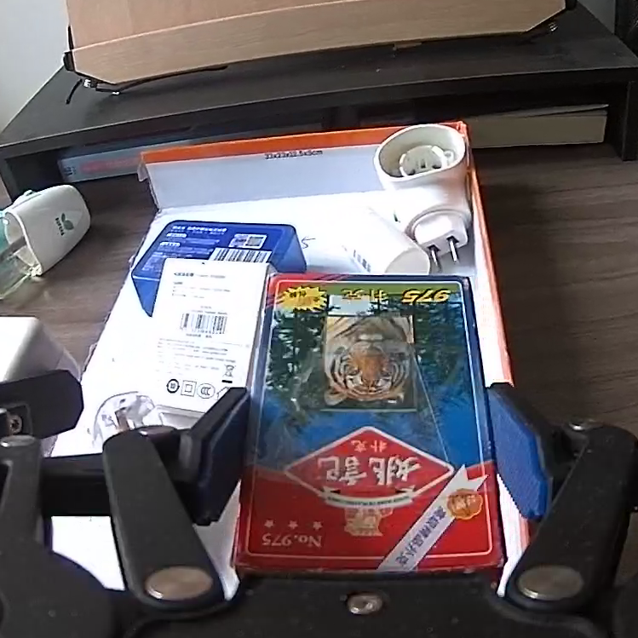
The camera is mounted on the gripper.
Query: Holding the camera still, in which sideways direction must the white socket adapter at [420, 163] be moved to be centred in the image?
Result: left
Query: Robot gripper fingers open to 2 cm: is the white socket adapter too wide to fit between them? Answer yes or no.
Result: yes
